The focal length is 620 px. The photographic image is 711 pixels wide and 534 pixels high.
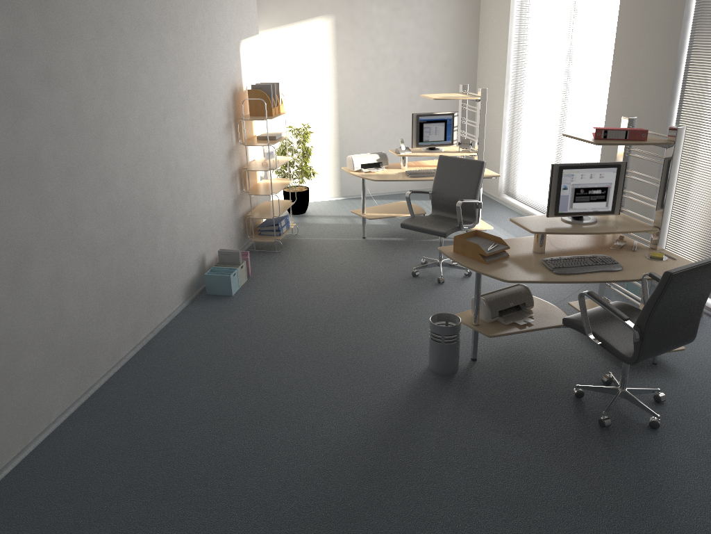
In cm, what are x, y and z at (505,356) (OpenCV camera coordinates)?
(107, 64, 438)

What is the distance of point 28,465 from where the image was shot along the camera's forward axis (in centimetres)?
339

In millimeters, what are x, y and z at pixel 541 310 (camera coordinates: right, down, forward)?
(1334, 312, 4422)

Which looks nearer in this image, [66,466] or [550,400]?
[66,466]

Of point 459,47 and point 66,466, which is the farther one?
point 459,47

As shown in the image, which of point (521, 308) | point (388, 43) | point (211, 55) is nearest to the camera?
point (521, 308)

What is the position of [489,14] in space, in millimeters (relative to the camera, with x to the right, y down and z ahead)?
(1699, -3200, 7827)

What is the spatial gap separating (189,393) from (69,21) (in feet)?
7.85

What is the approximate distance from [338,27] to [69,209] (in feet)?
16.2

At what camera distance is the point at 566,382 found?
13.3 feet

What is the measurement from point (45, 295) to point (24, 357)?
370 mm

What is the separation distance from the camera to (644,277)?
3.77 meters

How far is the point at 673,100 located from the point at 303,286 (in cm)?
352

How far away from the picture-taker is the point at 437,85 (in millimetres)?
8239

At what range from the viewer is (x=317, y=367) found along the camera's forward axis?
14.1ft

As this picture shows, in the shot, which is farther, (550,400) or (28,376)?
(550,400)

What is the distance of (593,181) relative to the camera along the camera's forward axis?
4221mm

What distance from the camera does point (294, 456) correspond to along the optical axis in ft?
11.2

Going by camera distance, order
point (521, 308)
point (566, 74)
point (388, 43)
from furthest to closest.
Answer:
point (388, 43) > point (566, 74) > point (521, 308)

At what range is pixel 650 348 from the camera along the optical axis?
332cm

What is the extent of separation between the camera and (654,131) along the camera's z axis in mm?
5294

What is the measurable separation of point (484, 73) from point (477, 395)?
5.44 metres

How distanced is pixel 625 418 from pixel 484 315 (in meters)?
1.08
